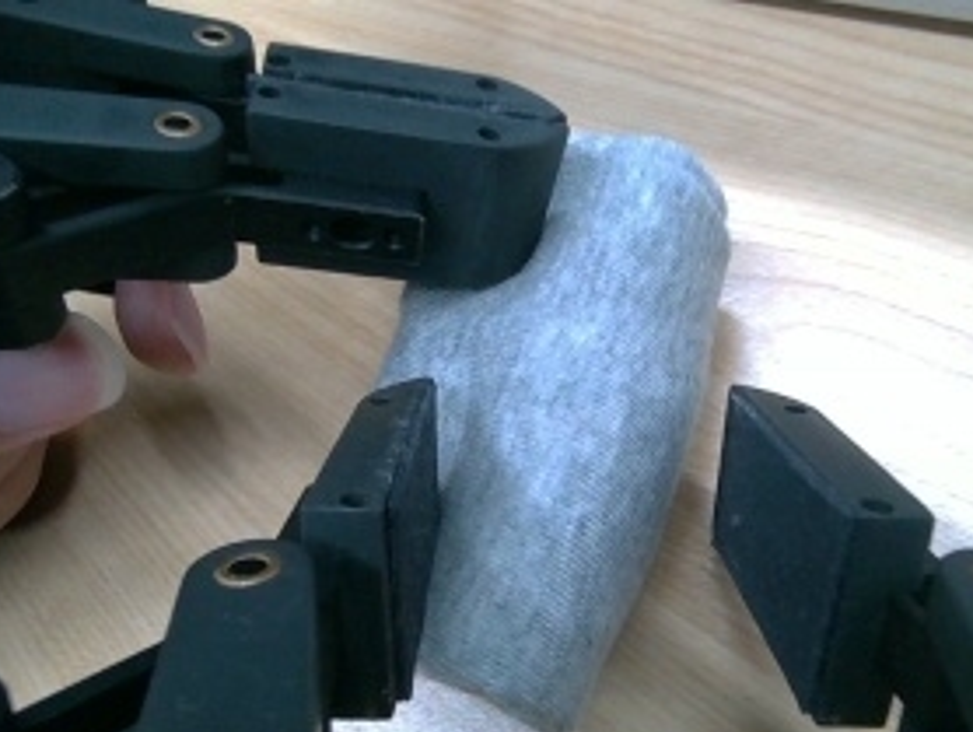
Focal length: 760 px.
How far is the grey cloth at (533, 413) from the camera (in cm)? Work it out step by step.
Physical span ≈ 7.1 cm
Edges: (457, 683), (613, 137)
Span in the image = √((613 - 457)² + (683 - 137)²) = 568 px
Distance from the camera = focal length · physical span / span in the image = 760 · 7.1 / 568 = 9.5 cm
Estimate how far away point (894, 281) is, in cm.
12.2
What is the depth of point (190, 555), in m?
0.145
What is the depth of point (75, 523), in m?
0.160
